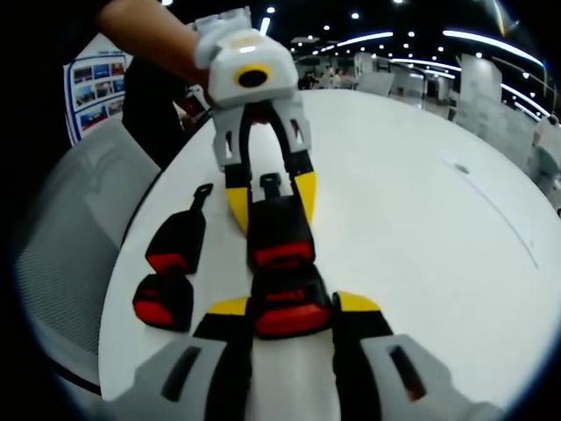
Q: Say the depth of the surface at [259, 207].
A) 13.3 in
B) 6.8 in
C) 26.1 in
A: B) 6.8 in
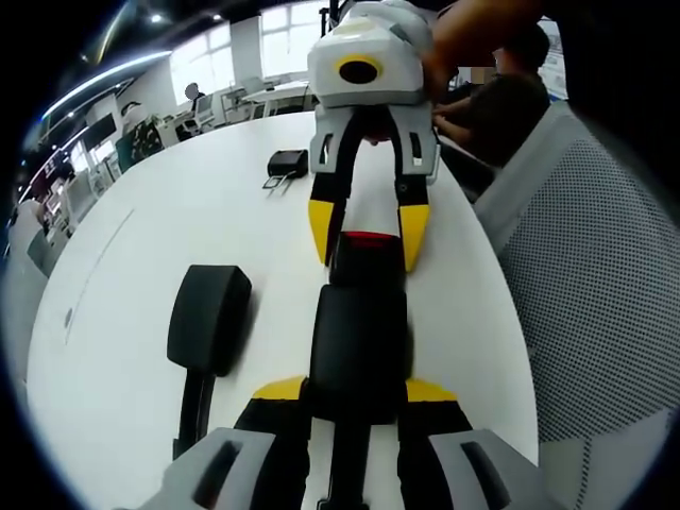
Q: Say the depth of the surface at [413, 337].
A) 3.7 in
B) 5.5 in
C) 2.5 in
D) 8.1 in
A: B) 5.5 in
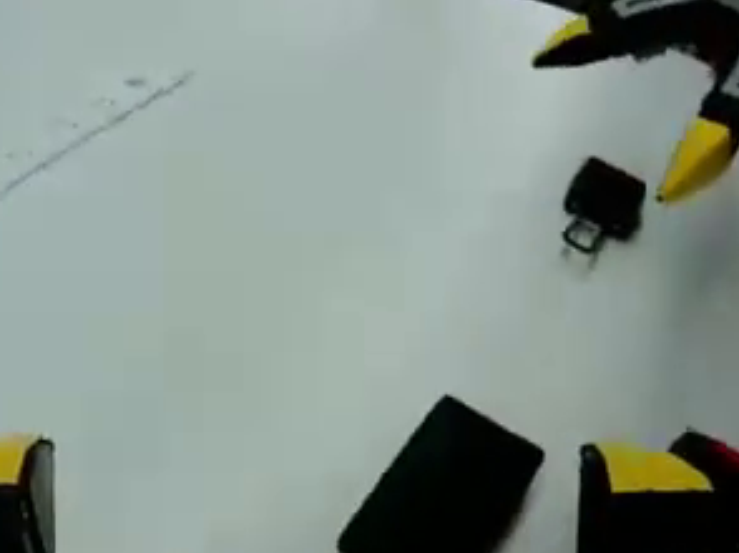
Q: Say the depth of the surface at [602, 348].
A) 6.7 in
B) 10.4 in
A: B) 10.4 in
